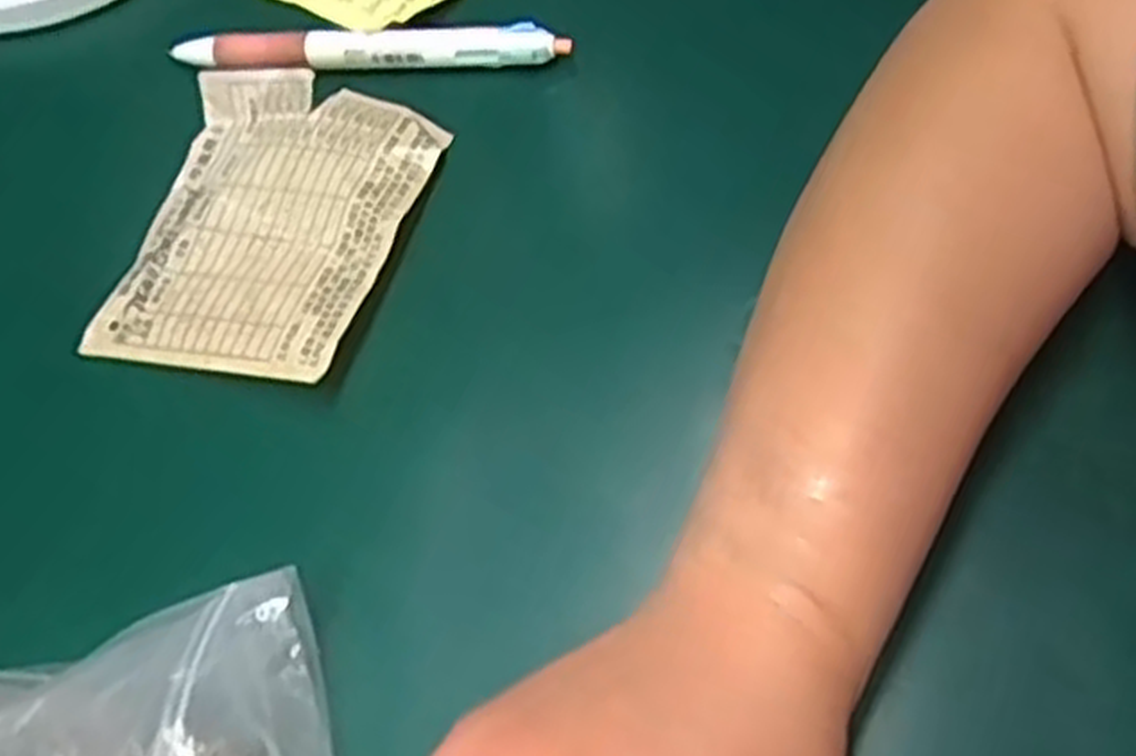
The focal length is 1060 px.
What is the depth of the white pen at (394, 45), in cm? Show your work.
Edge pixels: (171, 56), (571, 45)
Physical size across the line of sight ≈ 14.4 cm
Size in pixels = sqrt((571 - 171)^2 + (56 - 45)^2) = 400 px
Distance from the camera = focal length * physical size / size in pixels = 1060 * 14.4 / 400 = 38.2 cm
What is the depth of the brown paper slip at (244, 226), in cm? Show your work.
Edge pixels: (311, 70), (179, 368)
Physical size across the line of sight ≈ 10.6 cm
Size in pixels = sqrt((311 - 179)^2 + (368 - 70)^2) = 326 px
Distance from the camera = focal length * physical size / size in pixels = 1060 * 10.6 / 326 = 34.5 cm
